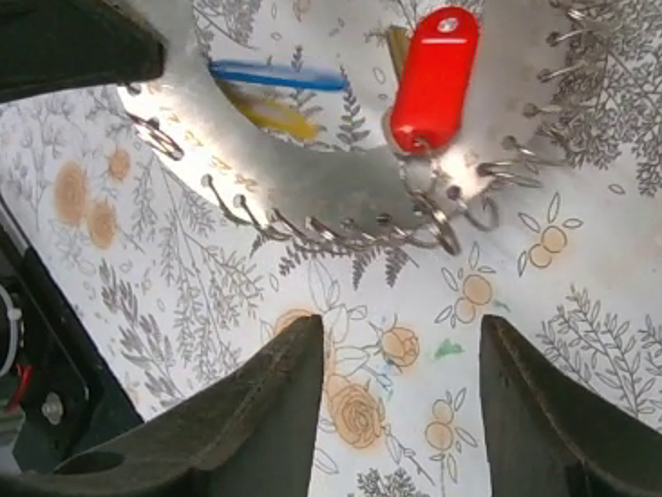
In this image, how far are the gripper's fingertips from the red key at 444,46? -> Around 3.9 inches
